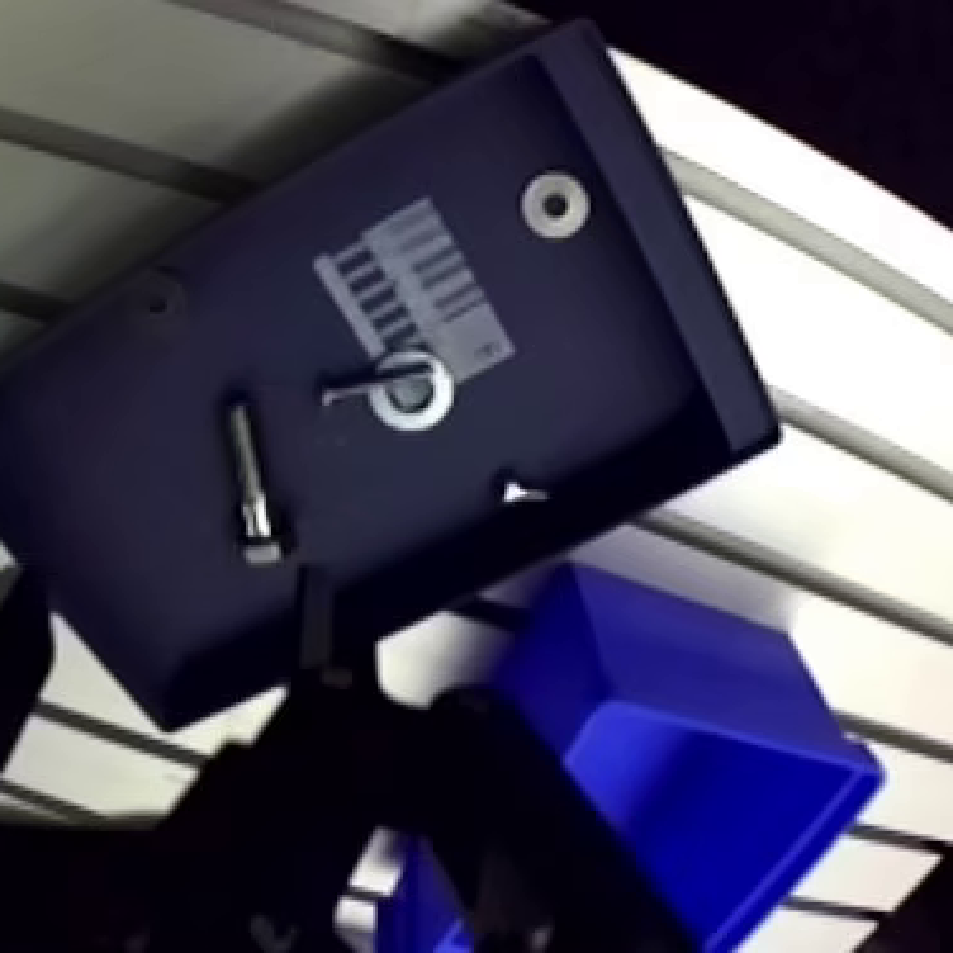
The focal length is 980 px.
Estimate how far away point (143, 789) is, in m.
0.359
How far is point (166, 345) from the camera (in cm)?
26.9
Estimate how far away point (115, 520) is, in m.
0.296
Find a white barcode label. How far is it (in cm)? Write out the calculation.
Location: (401, 285)
Edge pixels: (370, 229), (459, 383)
Span in the image = √((459 − 370)² + (383 − 229)²) = 178 px
Actual span ≈ 5.0 cm
Distance from the camera = focal length × actual span / span in the image = 980 × 5.0 / 178 = 27.5 cm
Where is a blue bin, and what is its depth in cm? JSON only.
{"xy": [662, 690], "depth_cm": 24.9}
